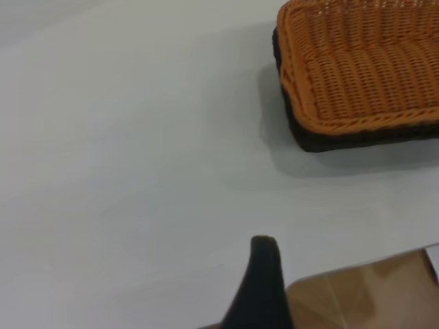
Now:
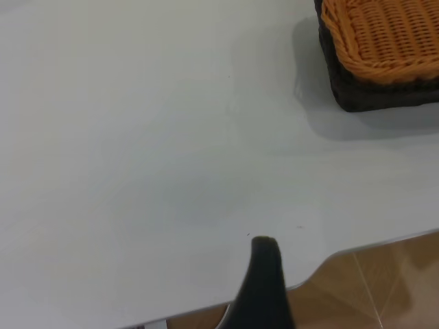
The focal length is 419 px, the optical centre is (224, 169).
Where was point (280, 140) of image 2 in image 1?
[247, 181]
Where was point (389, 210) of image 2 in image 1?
[341, 245]
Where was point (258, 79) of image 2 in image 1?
[227, 123]
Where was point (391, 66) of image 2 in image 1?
[339, 125]
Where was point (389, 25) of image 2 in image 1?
[342, 77]
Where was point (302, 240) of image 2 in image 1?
hidden
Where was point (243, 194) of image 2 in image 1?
[214, 233]
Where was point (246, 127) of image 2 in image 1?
[216, 170]
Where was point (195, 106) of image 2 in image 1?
[170, 150]
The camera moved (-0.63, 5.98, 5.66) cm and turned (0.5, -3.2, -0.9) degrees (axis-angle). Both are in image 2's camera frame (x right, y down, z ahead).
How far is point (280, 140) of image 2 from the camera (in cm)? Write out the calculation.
In image 1: (247, 181)
Lens distortion: small
With the camera's turn undone = (247, 181) rotated by (-0.5, 3.2, 0.9) degrees = (270, 185)
Parallax in y = 185 - 140 = 45 px
Pixels from centre = 185 - 169 = 16 px
Depth = (focal length * move down - pixels from centre * move ahead) / parallax = (419 * 5.98 - 16 * 5.66) / 45 = (2505.62 - 90.56) / 45 = 2415.06 / 45 = 53.7 cm
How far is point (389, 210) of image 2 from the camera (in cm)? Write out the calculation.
In image 1: (341, 245)
Lens distortion: small
With the camera's turn undone = (341, 245) rotated by (-0.5, 3.2, 0.9) degrees = (366, 252)
Parallax in y = 252 - 210 = 42 px
Pixels from centre = 252 - 169 = 83 px
Depth = (focal length * move down - pixels from centre * move ahead) / parallax = (419 * 5.98 - 83 * 5.66) / 42 = (2505.62 - 469.78) / 42 = 2035.84 / 42 = 48.5 cm
